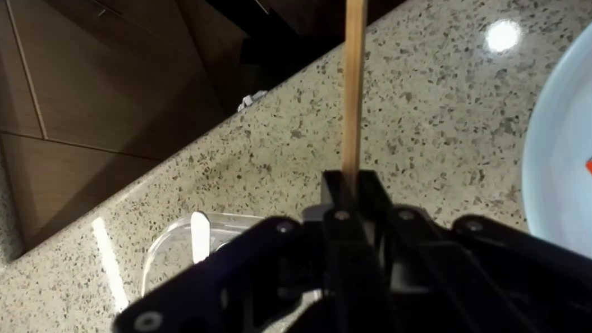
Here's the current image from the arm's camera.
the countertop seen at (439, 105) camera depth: 27 cm
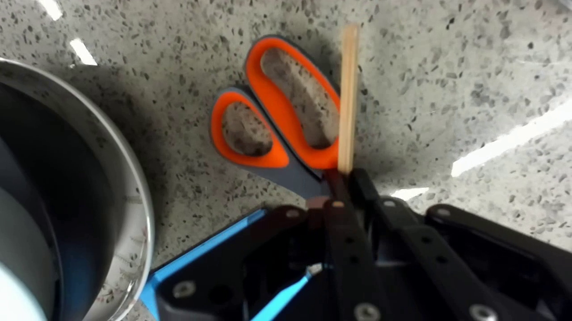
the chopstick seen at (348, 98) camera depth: 15 cm
